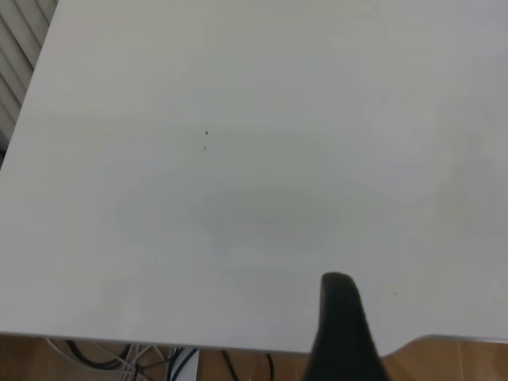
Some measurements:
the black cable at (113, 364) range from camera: 1392 millimetres
